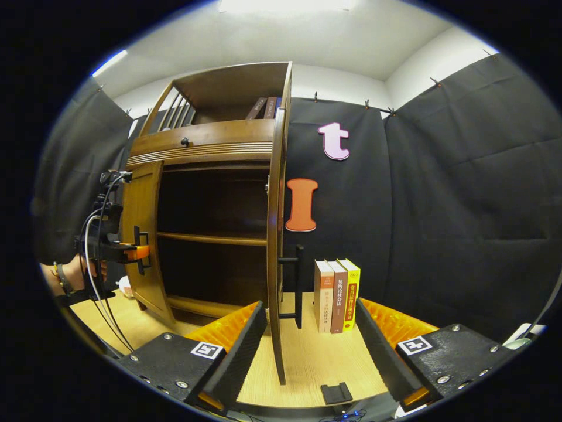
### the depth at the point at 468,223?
13.8 cm.

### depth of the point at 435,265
18.2 cm.

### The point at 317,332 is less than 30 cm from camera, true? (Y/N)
Y.

